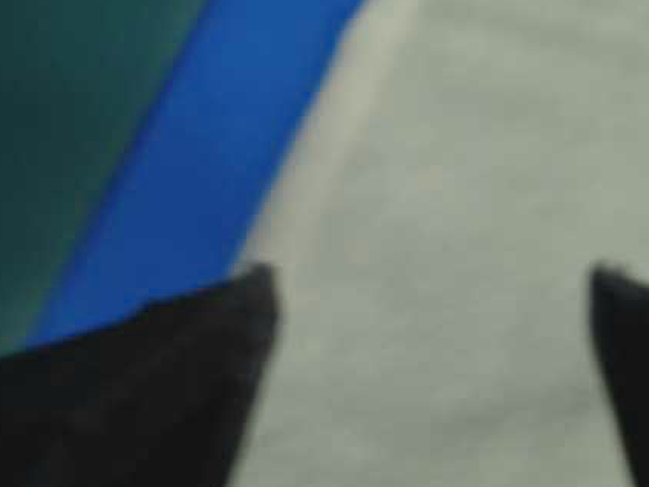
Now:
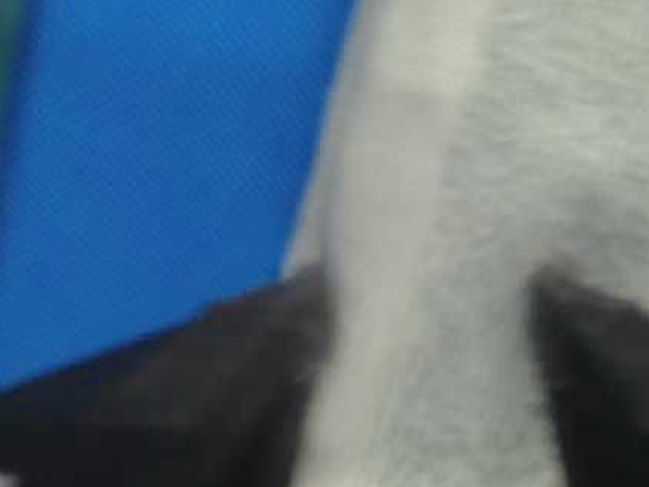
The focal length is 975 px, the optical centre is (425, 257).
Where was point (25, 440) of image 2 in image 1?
on the gripper
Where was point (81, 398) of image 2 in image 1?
on the gripper
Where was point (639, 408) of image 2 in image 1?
on the gripper
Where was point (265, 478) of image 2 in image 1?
on the gripper
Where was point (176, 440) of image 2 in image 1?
on the gripper
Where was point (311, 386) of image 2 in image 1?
on the gripper
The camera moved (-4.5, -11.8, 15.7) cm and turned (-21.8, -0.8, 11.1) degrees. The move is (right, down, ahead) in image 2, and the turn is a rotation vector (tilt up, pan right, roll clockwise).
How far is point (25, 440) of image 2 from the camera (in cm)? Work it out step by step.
In image 1: it moves with the camera, so can't triangulate
Depth by eye ≈ 9.1 cm
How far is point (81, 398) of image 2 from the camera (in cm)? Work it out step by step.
In image 1: it moves with the camera, so can't triangulate
Depth by eye ≈ 9.8 cm
